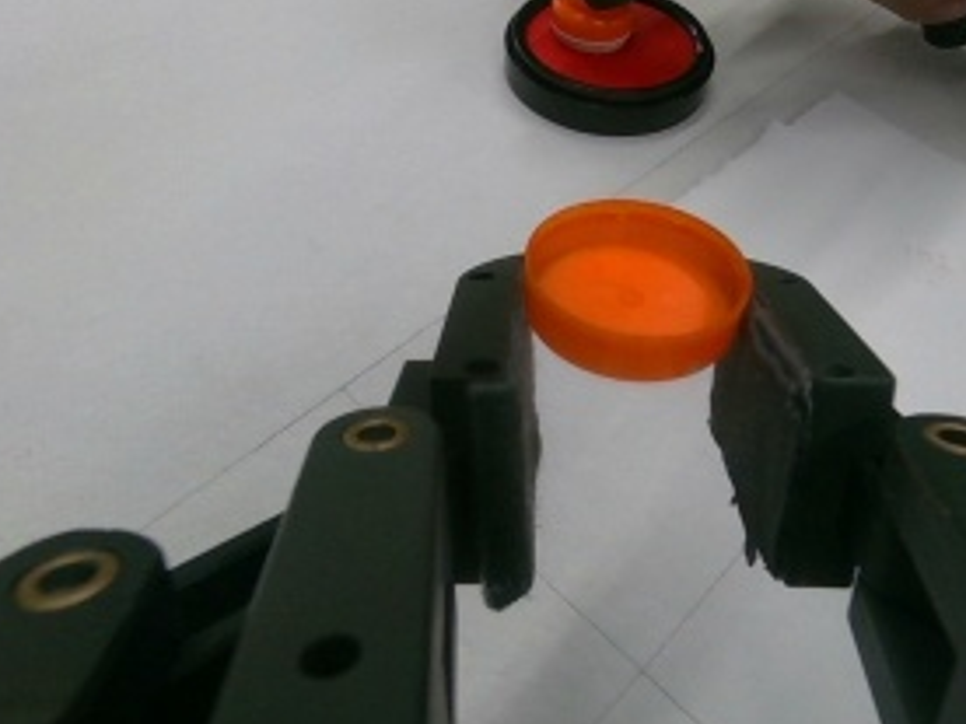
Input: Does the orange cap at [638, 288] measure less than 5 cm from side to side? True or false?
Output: true
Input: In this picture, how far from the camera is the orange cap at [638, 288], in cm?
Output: 11.1
